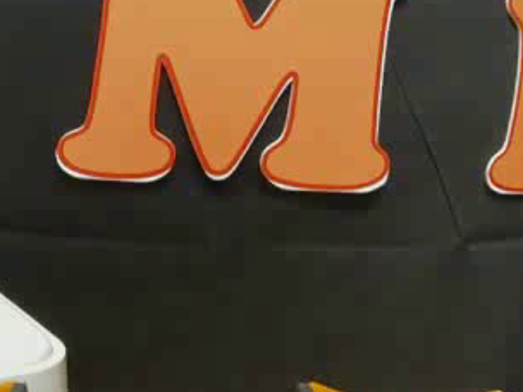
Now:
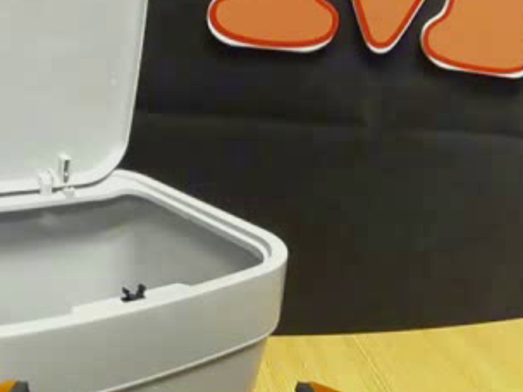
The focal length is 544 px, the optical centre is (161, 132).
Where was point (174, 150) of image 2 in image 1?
[35, 263]
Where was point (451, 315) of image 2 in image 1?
out of view
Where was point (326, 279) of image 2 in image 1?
[197, 380]
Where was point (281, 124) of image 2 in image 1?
[127, 241]
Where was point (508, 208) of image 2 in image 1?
[372, 309]
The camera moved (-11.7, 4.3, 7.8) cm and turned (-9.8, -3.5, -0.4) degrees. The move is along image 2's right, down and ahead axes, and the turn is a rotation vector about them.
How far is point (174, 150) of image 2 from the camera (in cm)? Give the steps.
Match in image 1: (35, 263)
Lens distortion: too large to triangulate
Depth by eye: about 52.1 cm
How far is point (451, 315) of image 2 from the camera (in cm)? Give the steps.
Match in image 1: out of view, so can't triangulate
Depth by eye: about 62.3 cm
